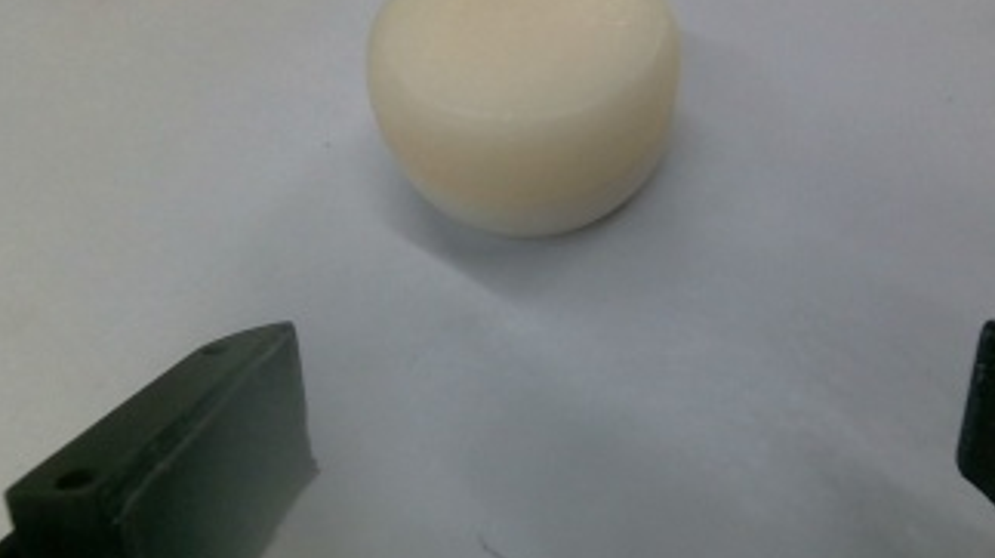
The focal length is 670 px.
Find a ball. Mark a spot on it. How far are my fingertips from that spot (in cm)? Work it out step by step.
Where the fingertips would meet: pixel (621, 340), depth ≈ 11.2 cm
Ball: pixel (525, 78), depth ≈ 12.4 cm
Ahead = object depth - fingertip depth = 12.4 - 11.2 = 1.2 cm
Right of the fingertips ≈ -1.7 cm
Down from the fingertips ≈ -4.8 cm
Total distance = √(ahead² + right² + down²) = √(1.2² + (-1.7)² + (-4.8)²) = 5.2 cm
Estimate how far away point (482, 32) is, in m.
0.130
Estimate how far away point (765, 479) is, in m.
0.122
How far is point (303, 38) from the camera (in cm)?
19.2
